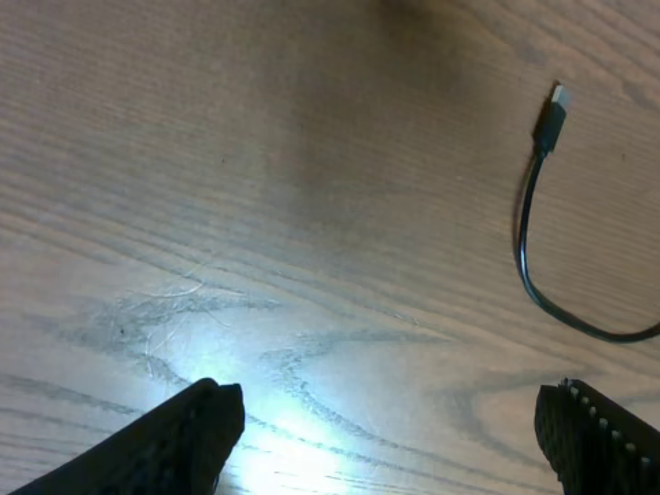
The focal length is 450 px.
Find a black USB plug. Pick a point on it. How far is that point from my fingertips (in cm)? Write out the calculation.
Where the fingertips would meet: at (387, 406), depth ≈ 9.5 cm
Black USB plug: at (546, 132), depth ≈ 28.0 cm
Forward = object depth - fingertip depth = 28.0 - 9.5 = 18.5 cm
Right of the fingertips ≈ 9.8 cm
Down from the fingertips ≈ -10.6 cm
Distance = √(forward² + right² + down²) = √(18.5² + 9.8² + (-10.6)²) = 23.5 cm
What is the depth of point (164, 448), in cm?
7.3
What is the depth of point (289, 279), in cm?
25.6
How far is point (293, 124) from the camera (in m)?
0.249
